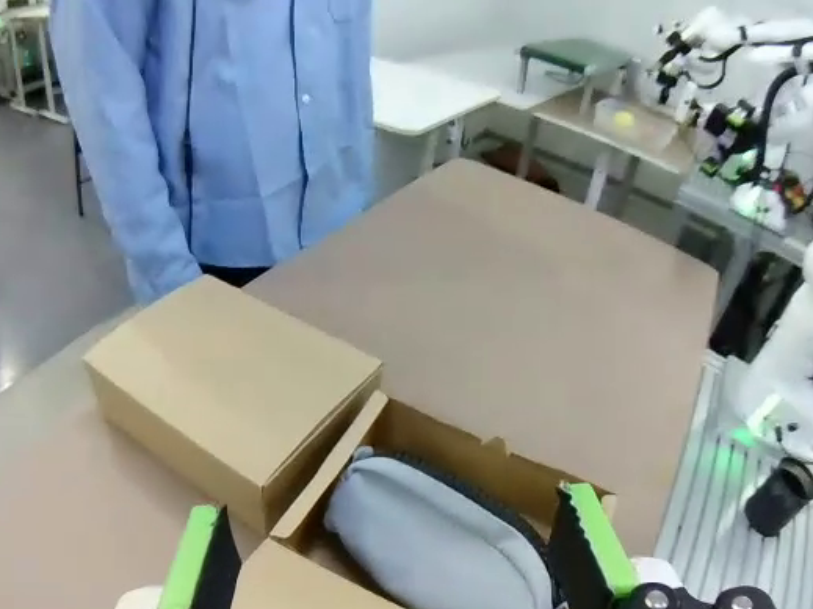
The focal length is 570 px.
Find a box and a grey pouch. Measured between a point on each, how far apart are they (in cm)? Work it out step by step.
Box: pixel (237, 395), depth ≈ 50.0 cm
Grey pouch: pixel (456, 556), depth ≈ 41.7 cm
Offset across the image ≈ 22.0 cm
Depth offset = 50.0 − 41.7 = 8.3 cm
Distance = √(offset across the image² + depth offset²) = √(22.0² + 8.3²) = 23.5 cm
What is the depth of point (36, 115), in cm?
330.0
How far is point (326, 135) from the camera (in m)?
0.830
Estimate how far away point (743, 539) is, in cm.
67.9
